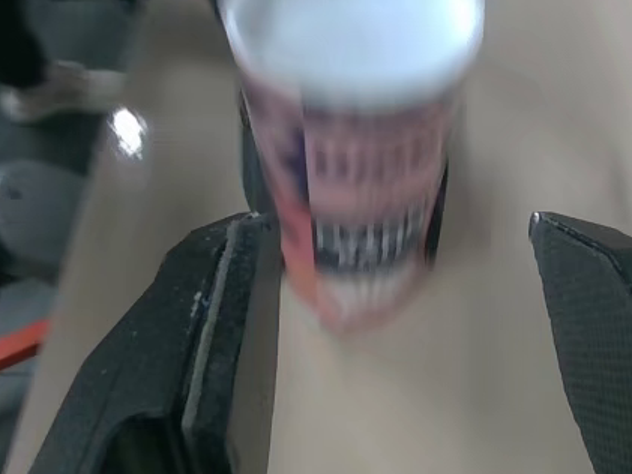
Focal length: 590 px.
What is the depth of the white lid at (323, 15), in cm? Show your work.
Actual span ≈ 6.7 cm
Endpoints: (222, 15), (482, 15)
Span in pixels = 482 − 222 = 260 px
Distance from the camera = focal length × actual span / span in pixels = 590 × 6.7 / 260 = 15.2 cm
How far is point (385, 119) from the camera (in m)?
0.146
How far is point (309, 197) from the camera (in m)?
0.176
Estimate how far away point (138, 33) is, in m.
0.353
